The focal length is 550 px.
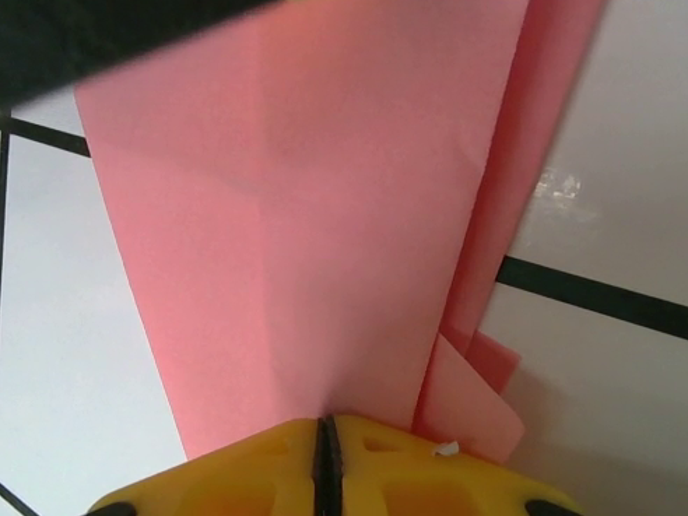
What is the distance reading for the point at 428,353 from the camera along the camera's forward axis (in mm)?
84

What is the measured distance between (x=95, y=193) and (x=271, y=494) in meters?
0.079

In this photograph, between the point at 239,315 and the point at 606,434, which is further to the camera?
the point at 239,315

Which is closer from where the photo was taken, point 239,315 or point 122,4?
point 122,4

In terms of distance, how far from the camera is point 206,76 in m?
0.094

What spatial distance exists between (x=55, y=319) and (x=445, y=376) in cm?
9.6

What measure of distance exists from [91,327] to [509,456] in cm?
9.2

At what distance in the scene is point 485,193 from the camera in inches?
3.07

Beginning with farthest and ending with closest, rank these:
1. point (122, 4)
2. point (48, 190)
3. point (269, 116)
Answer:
point (48, 190), point (269, 116), point (122, 4)

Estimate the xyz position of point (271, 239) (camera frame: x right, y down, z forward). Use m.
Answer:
(-0.012, -0.003, 0.093)

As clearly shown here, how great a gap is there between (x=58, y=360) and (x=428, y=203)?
10.2 cm

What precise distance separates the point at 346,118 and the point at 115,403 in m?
0.085

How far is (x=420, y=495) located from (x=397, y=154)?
0.046m

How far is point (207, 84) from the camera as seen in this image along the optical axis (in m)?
0.094

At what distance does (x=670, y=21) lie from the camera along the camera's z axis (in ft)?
0.216

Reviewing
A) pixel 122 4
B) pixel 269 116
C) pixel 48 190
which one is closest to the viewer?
pixel 122 4

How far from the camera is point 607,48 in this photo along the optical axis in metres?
0.069

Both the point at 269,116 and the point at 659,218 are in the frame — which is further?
the point at 269,116

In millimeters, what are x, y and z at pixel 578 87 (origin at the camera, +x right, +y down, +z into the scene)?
(30, -22, 71)

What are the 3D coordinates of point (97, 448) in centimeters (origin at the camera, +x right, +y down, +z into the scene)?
(-5.8, 4.5, 12.7)

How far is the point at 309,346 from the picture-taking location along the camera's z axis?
93 millimetres

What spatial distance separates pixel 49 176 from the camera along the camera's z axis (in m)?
0.124

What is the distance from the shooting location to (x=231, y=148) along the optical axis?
94 mm
